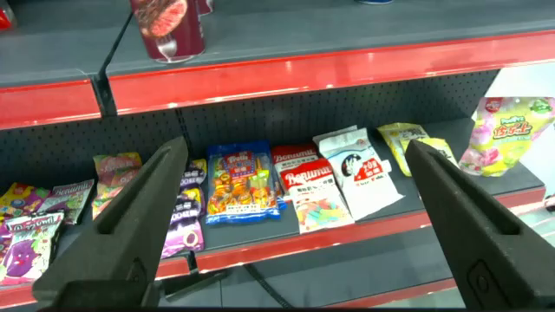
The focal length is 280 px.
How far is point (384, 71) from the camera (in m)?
0.335
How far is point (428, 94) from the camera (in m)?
0.793
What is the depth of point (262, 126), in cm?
75.5
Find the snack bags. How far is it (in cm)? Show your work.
Position in the image: (243, 177)
Endpoints: (208, 184), (277, 181)
Size in the image = √((277 - 208)² + (184 - 181)²) = 69 px
Actual size ≈ 16.3 cm
Depth = focal length · actual size / size in the image = 280 · 16.3 / 69 = 66.1 cm
